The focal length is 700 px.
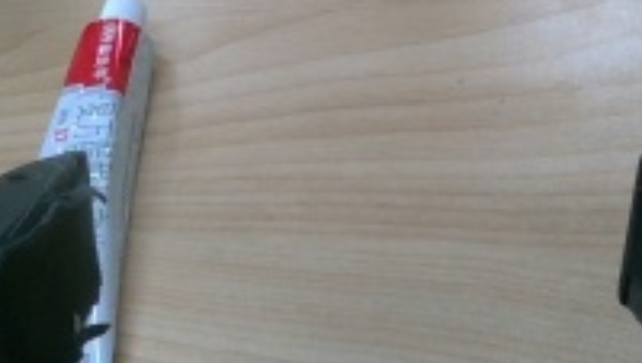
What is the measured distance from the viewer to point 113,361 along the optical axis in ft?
0.478

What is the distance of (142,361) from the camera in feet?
0.472

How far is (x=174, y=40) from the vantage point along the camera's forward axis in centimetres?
22.2

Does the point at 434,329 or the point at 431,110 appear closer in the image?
the point at 434,329

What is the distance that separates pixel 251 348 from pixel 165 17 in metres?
0.134

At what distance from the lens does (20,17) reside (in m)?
0.258

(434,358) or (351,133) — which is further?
(351,133)

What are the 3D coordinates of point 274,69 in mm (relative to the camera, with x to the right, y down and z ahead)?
(-13, -32, 199)

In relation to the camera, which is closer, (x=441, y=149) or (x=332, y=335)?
(x=332, y=335)

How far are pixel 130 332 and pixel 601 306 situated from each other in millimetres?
95

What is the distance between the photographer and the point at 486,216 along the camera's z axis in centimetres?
14.8

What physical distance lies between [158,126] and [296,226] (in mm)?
59

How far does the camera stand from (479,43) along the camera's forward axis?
18.5 cm

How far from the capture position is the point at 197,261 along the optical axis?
0.519 ft

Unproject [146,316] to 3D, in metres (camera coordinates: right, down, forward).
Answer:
(-0.038, 0.029, 0.152)

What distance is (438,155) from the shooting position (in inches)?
6.40

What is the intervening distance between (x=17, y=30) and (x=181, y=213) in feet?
0.426

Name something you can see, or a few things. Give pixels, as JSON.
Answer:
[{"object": "tube", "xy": [94, 178]}]
